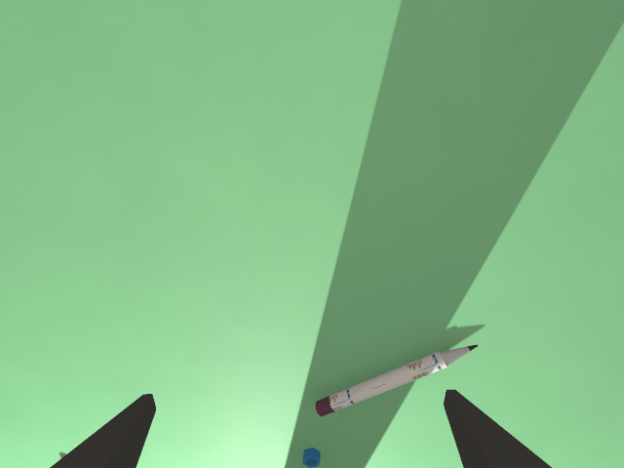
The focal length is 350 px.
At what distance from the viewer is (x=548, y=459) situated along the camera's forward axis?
333 mm

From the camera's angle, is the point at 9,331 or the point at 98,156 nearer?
the point at 98,156

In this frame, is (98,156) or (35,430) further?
(35,430)

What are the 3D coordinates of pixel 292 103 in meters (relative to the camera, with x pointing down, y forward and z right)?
(-0.078, 0.208, -0.011)

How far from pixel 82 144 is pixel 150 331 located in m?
0.15

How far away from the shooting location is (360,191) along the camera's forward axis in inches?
9.02

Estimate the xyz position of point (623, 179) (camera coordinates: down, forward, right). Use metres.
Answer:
(-0.034, 0.220, 0.196)

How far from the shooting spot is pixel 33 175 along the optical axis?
0.23 meters

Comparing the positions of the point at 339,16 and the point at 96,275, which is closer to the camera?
the point at 339,16

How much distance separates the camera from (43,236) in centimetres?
25.2

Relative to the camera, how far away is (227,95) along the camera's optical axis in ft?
0.68

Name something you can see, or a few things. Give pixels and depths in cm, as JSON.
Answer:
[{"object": "nut", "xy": [311, 457], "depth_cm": 33.1}, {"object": "marker", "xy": [390, 380], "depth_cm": 28.3}]

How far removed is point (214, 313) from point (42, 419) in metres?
0.22

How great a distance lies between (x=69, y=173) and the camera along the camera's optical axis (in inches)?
9.09

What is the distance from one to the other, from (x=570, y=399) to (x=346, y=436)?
7.79 inches

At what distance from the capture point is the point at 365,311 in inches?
10.58

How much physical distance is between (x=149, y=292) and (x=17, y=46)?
0.569 ft

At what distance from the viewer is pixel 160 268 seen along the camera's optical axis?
0.26 metres
